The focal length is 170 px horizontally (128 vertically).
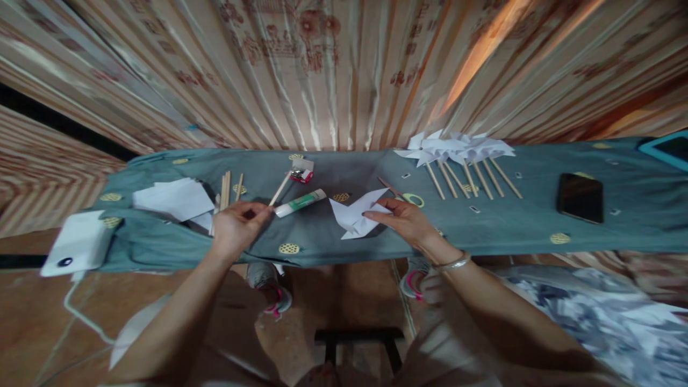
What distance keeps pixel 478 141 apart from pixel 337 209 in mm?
423

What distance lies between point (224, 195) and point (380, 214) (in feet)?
1.18

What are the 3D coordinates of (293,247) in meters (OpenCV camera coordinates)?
(-0.089, 0.130, 0.337)

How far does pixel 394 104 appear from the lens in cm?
54.8

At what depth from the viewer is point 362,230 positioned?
0.29 meters

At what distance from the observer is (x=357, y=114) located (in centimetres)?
56.0

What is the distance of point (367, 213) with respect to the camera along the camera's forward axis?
282mm

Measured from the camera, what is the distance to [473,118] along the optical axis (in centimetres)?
64.4

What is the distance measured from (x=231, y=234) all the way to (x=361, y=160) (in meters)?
0.36

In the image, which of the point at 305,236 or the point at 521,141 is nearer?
the point at 305,236

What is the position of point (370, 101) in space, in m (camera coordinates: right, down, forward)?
(0.099, -0.392, 0.529)

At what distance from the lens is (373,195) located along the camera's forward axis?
28.0 centimetres

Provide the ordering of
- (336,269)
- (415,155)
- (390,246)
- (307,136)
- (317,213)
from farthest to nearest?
(336,269), (307,136), (415,155), (317,213), (390,246)

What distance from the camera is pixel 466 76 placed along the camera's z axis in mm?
512

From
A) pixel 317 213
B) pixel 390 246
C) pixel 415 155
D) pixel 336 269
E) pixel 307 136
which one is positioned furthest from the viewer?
pixel 336 269

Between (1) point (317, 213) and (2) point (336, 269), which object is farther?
(2) point (336, 269)

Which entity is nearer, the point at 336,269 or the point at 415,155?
the point at 415,155

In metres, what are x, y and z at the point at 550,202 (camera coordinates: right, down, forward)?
(0.487, 0.015, 0.396)

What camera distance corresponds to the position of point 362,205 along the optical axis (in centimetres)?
28.3

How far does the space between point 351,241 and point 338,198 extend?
0.13 m

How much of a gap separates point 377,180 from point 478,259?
0.81 metres

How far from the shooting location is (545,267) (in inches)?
17.17

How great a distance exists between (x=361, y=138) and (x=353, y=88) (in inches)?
8.48
